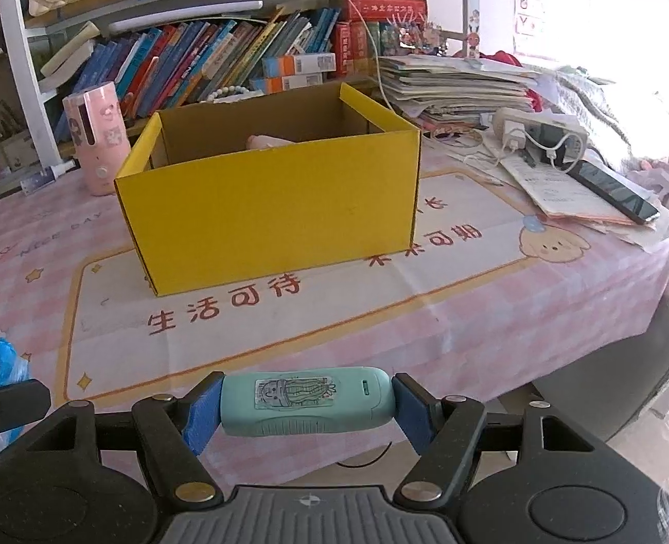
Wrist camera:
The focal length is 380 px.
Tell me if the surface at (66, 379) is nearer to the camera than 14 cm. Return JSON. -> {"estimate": false}
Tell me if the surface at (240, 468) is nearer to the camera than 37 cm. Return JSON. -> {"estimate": true}
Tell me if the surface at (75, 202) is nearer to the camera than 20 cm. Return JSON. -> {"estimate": false}
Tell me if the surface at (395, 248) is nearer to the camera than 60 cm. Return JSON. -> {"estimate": true}
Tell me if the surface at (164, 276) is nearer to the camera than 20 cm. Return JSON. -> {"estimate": false}
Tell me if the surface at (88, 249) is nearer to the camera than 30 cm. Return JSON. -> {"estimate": false}
